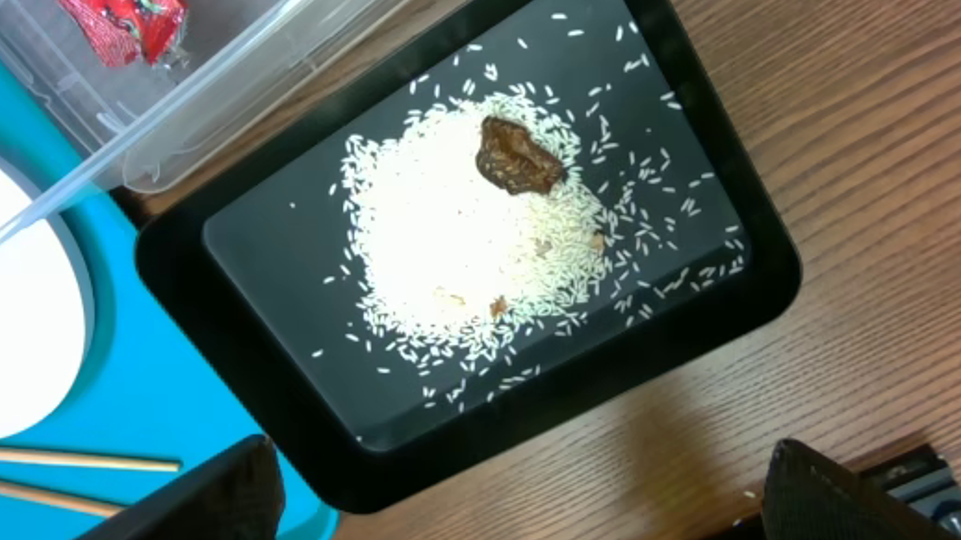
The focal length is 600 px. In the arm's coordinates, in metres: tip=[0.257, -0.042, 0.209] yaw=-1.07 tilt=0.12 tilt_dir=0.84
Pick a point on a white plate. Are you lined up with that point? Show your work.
White plate: pixel (12, 297)
Going straight down, the gripper lands at: (539, 191)
Error right in the image ≈ -0.294 m
Error up in the image ≈ -0.069 m
Image right, in the arm's axes = (cos(yaw), sin(yaw)) = (cos(-1.07), sin(-1.07)) = (0.480, -0.877)
Image up, in the arm's axes = (-sin(yaw), cos(yaw)) = (0.877, 0.480)
Move = error right * image right + error up * image up = -0.294 * (0.480, -0.877) + (-0.069) * (0.877, 0.480) = (-0.202, 0.225) m
Target = tip + move = (0.257, -0.042) + (-0.202, 0.225) = (0.055, 0.183) m
Distance to move = sqrt((-0.202)^2 + 0.225^2) = 0.302 m
Lined up (within 0.02 m)? 0.302 >= 0.02, so no
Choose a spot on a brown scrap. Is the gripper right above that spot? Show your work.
Brown scrap: pixel (518, 166)
Going straight down, the gripper lands at: (539, 191)
Error right in the image ≈ -0.009 m
Error up in the image ≈ 0.012 m
Image right, in the arm's axes = (cos(yaw), sin(yaw)) = (cos(-1.07), sin(-1.07)) = (0.480, -0.877)
Image up, in the arm's axes = (-sin(yaw), cos(yaw)) = (0.877, 0.480)
Move = error right * image right + error up * image up = -0.009 * (0.480, -0.877) + 0.012 * (0.877, 0.480) = (0.006, 0.014) m
Target = tip + move = (0.257, -0.042) + (0.006, 0.014) = (0.263, -0.028) m
Distance to move = sqrt(0.006^2 + 0.014^2) = 0.015 m
Lined up (within 0.02 m)? 0.015 < 0.02, so yes
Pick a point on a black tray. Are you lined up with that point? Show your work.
Black tray: pixel (238, 253)
Going straight down, the gripper lands at: (539, 191)
Error right in the image ≈ -0.161 m
Error up in the image ≈ -0.041 m
Image right, in the arm's axes = (cos(yaw), sin(yaw)) = (cos(-1.07), sin(-1.07)) = (0.480, -0.877)
Image up, in the arm's axes = (-sin(yaw), cos(yaw)) = (0.877, 0.480)
Move = error right * image right + error up * image up = -0.161 * (0.480, -0.877) + (-0.041) * (0.877, 0.480) = (-0.113, 0.122) m
Target = tip + move = (0.257, -0.042) + (-0.113, 0.122) = (0.144, 0.080) m
Distance to move = sqrt((-0.113)^2 + 0.122^2) = 0.166 m
Lined up (within 0.02 m)? 0.166 >= 0.02, so no
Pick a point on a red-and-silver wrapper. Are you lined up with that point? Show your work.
Red-and-silver wrapper: pixel (127, 12)
Going straight down, the gripper lands at: (539, 191)
Error right in the image ≈ -0.167 m
Error up in the image ≈ 0.078 m
Image right, in the arm's axes = (cos(yaw), sin(yaw)) = (cos(-1.07), sin(-1.07)) = (0.480, -0.877)
Image up, in the arm's axes = (-sin(yaw), cos(yaw)) = (0.877, 0.480)
Move = error right * image right + error up * image up = -0.167 * (0.480, -0.877) + 0.078 * (0.877, 0.480) = (-0.012, 0.184) m
Target = tip + move = (0.257, -0.042) + (-0.012, 0.184) = (0.245, 0.142) m
Distance to move = sqrt((-0.012)^2 + 0.184^2) = 0.184 m
Lined up (within 0.02 m)? 0.184 >= 0.02, so no
